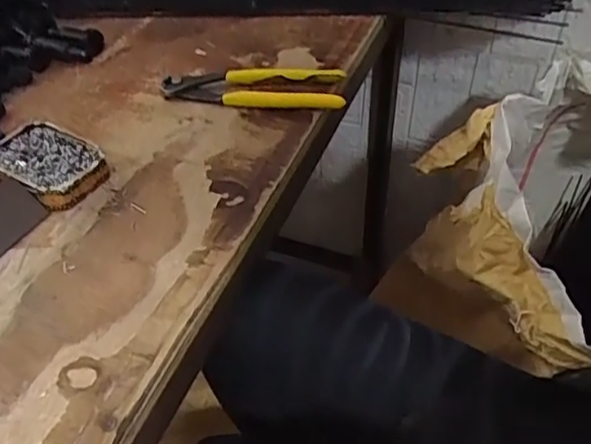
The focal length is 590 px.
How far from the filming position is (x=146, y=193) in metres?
0.449

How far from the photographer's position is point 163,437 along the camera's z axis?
0.941 m

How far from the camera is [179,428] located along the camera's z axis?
945 millimetres

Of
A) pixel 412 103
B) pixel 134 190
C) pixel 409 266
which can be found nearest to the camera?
pixel 134 190

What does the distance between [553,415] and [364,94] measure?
1.741 feet

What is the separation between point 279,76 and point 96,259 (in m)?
0.227

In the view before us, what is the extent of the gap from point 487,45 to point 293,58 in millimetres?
273

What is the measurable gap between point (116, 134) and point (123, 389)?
0.788ft

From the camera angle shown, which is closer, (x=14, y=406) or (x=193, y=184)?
(x=14, y=406)

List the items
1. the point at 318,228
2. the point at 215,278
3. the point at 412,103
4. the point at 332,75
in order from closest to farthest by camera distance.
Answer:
the point at 215,278, the point at 332,75, the point at 412,103, the point at 318,228

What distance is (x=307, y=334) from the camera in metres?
0.422

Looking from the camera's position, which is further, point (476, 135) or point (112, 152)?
point (476, 135)

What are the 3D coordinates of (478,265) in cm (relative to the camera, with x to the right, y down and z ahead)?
(17.3, 4.1, 55.2)

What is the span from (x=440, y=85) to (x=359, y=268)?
0.446 m

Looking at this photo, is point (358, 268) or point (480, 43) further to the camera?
point (358, 268)

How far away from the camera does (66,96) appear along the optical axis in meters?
0.538

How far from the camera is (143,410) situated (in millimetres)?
335

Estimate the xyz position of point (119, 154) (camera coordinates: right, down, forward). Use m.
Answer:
(-0.144, -0.055, 0.480)

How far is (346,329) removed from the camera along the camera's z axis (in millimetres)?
425

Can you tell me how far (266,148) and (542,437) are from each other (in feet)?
0.959

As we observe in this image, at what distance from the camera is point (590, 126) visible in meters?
0.717

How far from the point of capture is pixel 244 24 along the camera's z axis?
60.3 centimetres

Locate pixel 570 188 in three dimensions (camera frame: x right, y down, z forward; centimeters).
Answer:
(39.2, -4.8, 83.2)
